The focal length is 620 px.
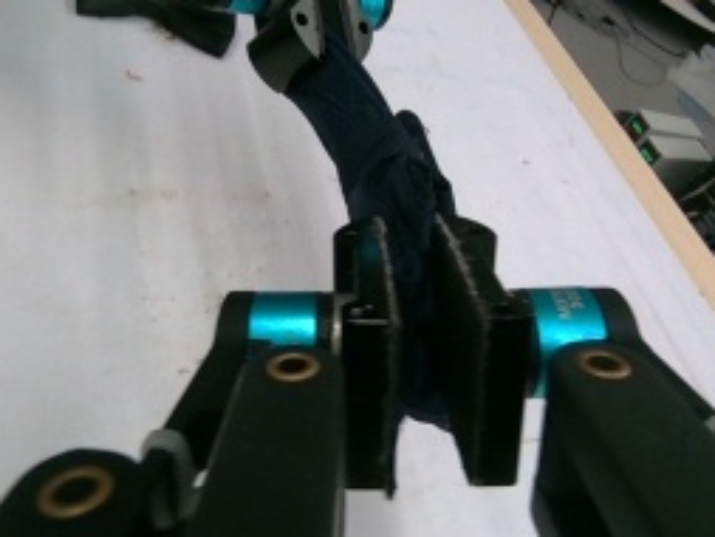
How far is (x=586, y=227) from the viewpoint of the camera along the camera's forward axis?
423 millimetres

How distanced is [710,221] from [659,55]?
1200 mm

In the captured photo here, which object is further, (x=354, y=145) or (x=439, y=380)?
(x=354, y=145)

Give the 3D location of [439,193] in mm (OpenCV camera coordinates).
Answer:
(15, -14, 116)

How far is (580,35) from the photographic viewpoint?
2.25 metres

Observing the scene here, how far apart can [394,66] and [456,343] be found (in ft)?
1.32

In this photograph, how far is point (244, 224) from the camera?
318mm

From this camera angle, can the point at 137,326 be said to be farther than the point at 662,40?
No

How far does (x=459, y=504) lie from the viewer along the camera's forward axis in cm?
27.0

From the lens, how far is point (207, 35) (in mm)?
383

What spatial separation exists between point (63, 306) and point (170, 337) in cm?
4.6

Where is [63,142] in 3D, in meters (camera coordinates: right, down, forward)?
(-0.150, -0.064, 0.307)

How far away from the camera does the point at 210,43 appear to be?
38.4 cm

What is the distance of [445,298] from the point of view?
95 mm

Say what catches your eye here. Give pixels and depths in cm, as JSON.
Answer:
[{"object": "cloth", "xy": [382, 162], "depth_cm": 11.7}]

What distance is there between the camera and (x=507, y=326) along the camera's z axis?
3.03 inches

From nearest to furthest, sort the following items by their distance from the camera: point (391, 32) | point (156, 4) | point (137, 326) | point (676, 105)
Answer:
point (137, 326) → point (156, 4) → point (391, 32) → point (676, 105)

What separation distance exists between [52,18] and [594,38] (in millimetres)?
2323
